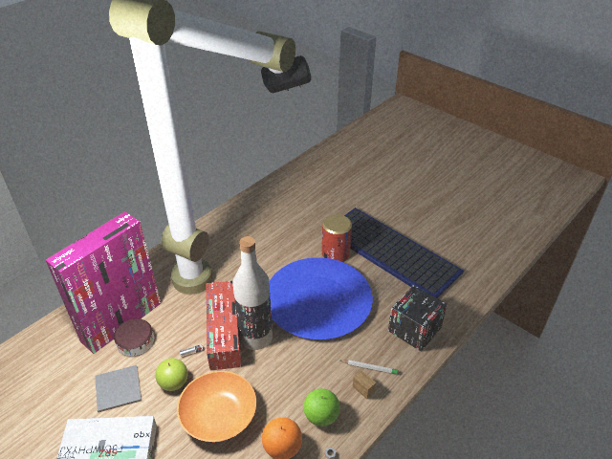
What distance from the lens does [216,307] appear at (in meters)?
1.32

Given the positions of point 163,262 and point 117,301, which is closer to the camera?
point 117,301

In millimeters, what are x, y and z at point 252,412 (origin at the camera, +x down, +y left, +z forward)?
(364, 106, 1157)

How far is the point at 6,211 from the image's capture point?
2.35m

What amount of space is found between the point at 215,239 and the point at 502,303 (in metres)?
1.32

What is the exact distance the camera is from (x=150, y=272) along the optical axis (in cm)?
132.9

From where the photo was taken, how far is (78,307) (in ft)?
3.94

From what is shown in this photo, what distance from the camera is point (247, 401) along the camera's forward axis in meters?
1.20

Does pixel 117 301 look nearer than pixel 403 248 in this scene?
Yes

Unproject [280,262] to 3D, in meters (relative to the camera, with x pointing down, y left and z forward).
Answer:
(0.086, 0.066, 1.515)

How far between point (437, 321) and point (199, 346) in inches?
21.05

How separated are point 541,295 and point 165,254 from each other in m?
1.43

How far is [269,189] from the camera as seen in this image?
173.9 cm

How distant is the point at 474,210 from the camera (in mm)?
1668

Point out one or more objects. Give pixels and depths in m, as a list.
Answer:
- bottle (252,299): 1.196 m
- can (134,337): 1.294 m
- keyboard (401,255): 1.510 m
- plate (319,298): 1.418 m

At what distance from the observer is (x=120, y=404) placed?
120.2 centimetres

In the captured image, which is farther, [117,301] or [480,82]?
[480,82]

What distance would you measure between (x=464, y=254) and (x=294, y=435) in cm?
70.3
